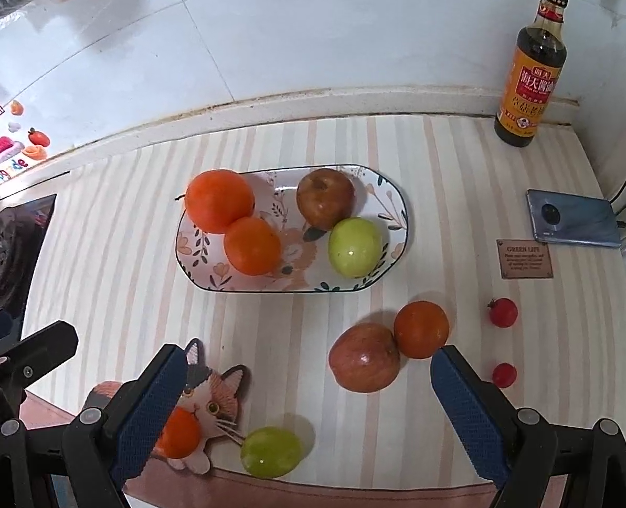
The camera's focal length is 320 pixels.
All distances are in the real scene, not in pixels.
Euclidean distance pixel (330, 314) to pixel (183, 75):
38.1 centimetres
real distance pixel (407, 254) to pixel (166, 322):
30.4 centimetres
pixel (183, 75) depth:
38.6 centimetres
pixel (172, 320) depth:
37.4 centimetres
